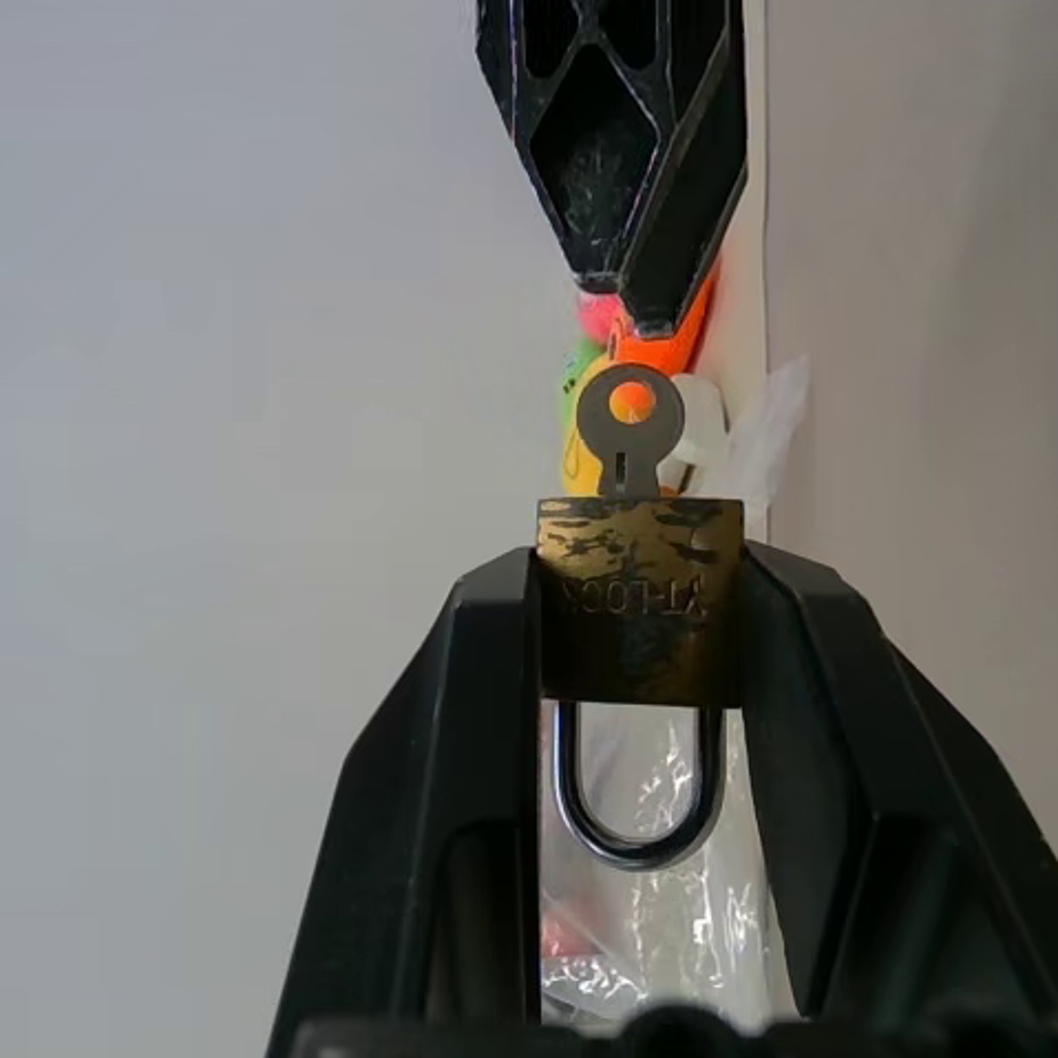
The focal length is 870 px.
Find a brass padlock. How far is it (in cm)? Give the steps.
Location: (639, 562)
Opposite edges: (634, 701), (646, 367)
Size in pixels = √((646 − 634)² + (701 − 367)²) = 334 px
Real size ≈ 3.7 cm
Depth = focal length × real size ÷ size in pixels = 870 × 3.7 ÷ 334 = 9.6 cm
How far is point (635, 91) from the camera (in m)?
0.091
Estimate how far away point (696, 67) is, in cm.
9.3
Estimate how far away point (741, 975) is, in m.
0.261
